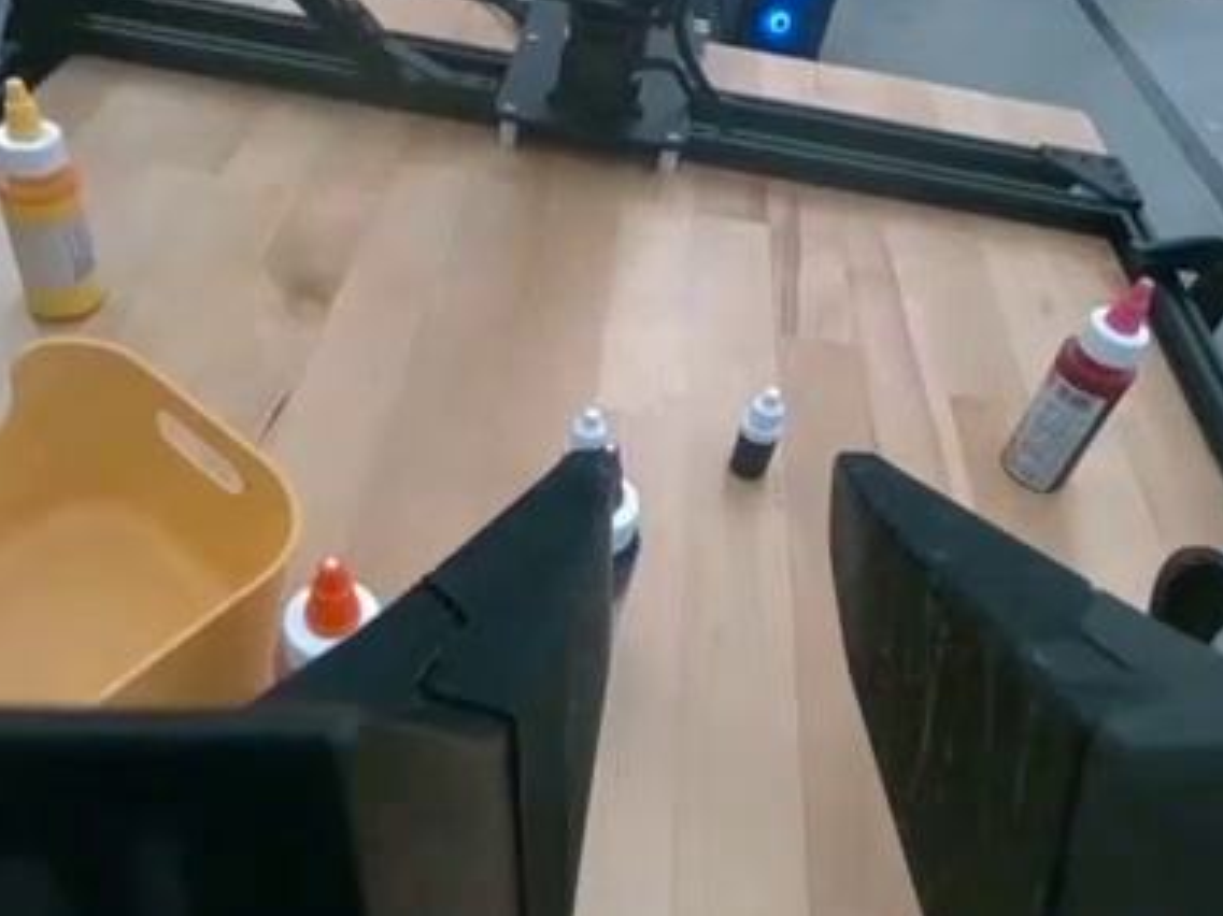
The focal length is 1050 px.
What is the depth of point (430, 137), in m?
0.684
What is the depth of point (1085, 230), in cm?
71.7
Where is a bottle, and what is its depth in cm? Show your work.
Position in the image: (1101, 356)
Edge pixels: (1017, 482), (1151, 284)
Size in the image = sqrt((1151 - 1017)**2 + (482 - 284)**2) = 239 px
True size ~ 11.5 cm
Depth = focal length * true size / size in the image = 1050 * 11.5 / 239 = 50.5 cm
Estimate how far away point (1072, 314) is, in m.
0.642
